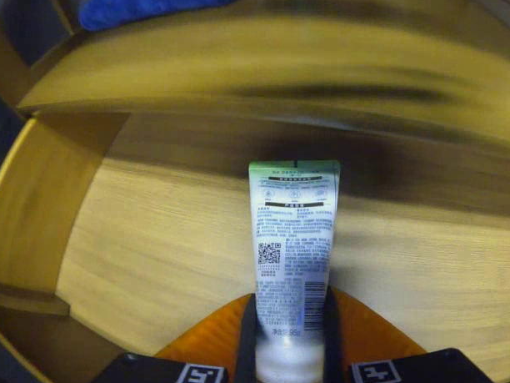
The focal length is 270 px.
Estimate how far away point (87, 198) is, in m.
0.253
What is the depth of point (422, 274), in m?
0.198
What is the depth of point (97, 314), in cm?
19.4
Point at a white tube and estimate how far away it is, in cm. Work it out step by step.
Position in the image: (292, 253)
Edge pixels: (255, 273), (328, 273)
Apparent size = 328 - 255 = 73 px
Actual size ≈ 3.4 cm
Distance = focal length × actual size / apparent size = 270 × 3.4 / 73 = 12.6 cm
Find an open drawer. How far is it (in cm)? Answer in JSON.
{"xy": [151, 253], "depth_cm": 22.2}
